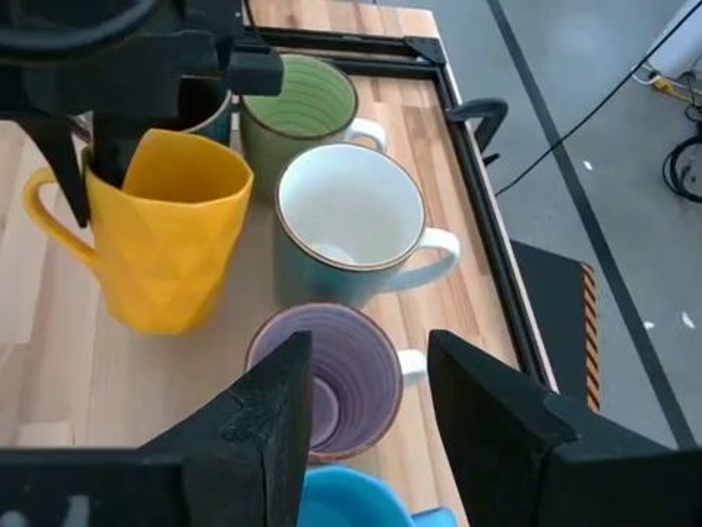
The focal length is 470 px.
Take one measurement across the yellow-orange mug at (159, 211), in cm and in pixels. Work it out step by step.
Real span ≈ 10.8 cm
Endpoints: (90, 269), (233, 150)
Span in the image = sqrt((233 - 90)^2 + (269 - 150)^2) = 186 px
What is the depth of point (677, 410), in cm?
158.6
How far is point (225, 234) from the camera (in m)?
0.26
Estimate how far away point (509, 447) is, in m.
0.07
